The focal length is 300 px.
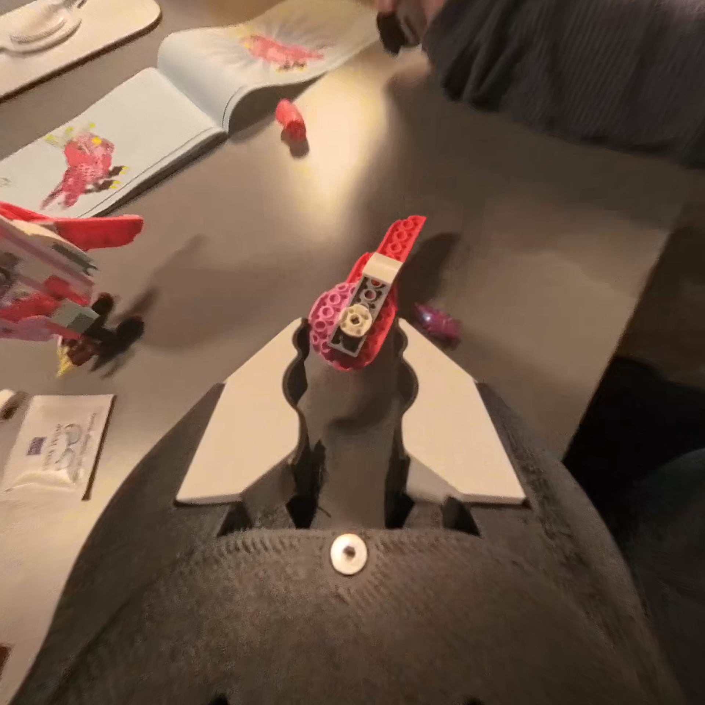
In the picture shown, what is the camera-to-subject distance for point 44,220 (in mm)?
148

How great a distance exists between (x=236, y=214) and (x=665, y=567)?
1.060 feet

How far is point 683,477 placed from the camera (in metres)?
0.18

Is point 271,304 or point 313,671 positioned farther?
point 271,304

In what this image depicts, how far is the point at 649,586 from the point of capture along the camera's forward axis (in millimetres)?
151

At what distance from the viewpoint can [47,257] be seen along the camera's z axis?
136 mm

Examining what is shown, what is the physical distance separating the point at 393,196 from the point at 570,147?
121mm

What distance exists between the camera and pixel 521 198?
0.612 feet

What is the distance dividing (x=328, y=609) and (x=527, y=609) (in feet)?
0.10

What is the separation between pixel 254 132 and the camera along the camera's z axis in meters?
0.23

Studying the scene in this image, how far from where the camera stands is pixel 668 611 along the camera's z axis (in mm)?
141

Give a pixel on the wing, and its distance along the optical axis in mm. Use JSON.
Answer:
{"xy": [354, 305], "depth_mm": 133}

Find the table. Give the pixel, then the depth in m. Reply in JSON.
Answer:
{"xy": [228, 213], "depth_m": 0.208}

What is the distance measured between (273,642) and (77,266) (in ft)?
0.60

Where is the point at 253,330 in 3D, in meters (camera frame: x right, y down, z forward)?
(-0.058, -0.013, 0.174)

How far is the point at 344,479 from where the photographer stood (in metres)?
0.14

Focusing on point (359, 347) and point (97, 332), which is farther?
point (97, 332)

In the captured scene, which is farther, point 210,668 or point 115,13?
point 115,13

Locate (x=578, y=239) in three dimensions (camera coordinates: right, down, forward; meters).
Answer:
(0.132, -0.066, 0.172)
